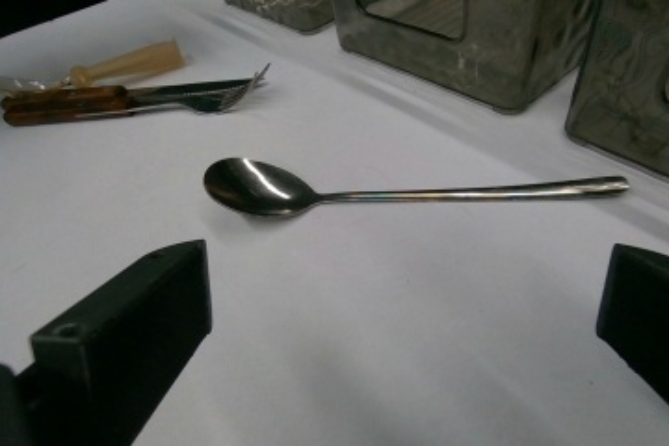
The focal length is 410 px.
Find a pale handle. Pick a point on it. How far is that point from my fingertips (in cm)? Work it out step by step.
Where the fingertips would meet: at (393, 246), depth ≈ 11.2 cm
Pale handle: at (155, 60), depth ≈ 30.8 cm
Ahead = object depth − fingertip depth = 30.8 − 11.2 = 19.6 cm
Right of the fingertips ≈ -16.7 cm
Down from the fingertips ≈ -13.1 cm
Distance = √(ahead² + right² + down²) = √(19.6² + (-16.7)² + (-13.1)²) = 28.9 cm
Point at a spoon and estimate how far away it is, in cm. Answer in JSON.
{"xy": [251, 186], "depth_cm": 18.4}
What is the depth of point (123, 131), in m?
0.263
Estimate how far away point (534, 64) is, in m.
0.195
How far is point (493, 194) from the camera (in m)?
0.175
